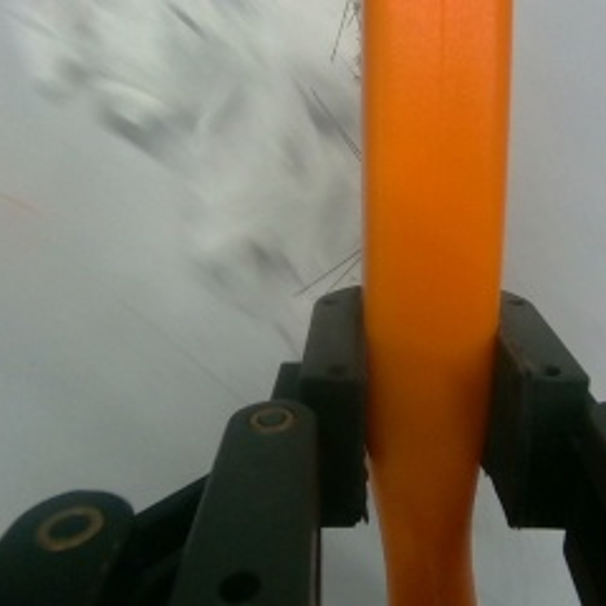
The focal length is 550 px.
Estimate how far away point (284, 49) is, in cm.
21.2
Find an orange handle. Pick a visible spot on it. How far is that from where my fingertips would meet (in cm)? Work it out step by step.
Where the fingertips would meet: at (413, 334), depth: about 11.2 cm
Orange handle: at (435, 44), depth: about 7.7 cm
Ahead = object depth - fingertip depth = 7.7 - 11.2 = -3.5 cm
Right of the fingertips: about 0.0 cm
Down from the fingertips: about -4.3 cm
Distance = sqrt(ahead^2 + right^2 + down^2) = sqrt((-3.5)^2 + 0.0^2 + (-4.3)^2) = 5.5 cm
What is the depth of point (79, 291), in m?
0.208
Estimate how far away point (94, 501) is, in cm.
6.0
